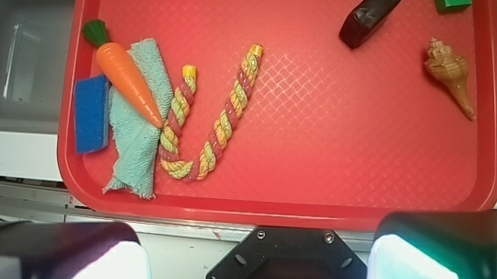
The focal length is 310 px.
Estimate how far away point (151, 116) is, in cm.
26.4
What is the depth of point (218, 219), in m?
0.26
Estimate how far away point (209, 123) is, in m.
0.28
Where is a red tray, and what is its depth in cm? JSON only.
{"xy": [356, 156], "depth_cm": 27.2}
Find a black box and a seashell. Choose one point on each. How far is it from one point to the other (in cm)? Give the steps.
Black box: at (371, 15), depth ≈ 24.3 cm
Seashell: at (450, 75), depth ≈ 25.3 cm
Offset across the image ≈ 8.8 cm
Depth offset = 25.3 - 24.3 = 1.0 cm
Distance = √(offset across the image² + depth offset²) = √(8.8² + 1.0²) = 8.9 cm
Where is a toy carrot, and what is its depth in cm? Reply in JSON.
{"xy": [124, 75], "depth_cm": 26.6}
